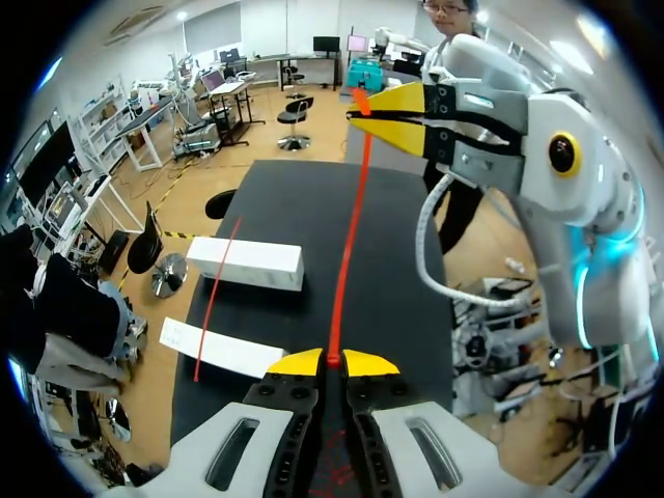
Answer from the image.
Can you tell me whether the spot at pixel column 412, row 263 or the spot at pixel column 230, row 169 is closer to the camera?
the spot at pixel column 412, row 263
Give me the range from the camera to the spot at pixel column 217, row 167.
about 2.02 m
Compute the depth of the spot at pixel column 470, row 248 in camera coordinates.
about 1.63 m
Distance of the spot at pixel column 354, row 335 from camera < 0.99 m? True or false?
true
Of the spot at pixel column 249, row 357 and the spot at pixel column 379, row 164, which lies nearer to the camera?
the spot at pixel column 249, row 357
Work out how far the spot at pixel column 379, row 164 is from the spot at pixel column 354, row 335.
about 1.62 m
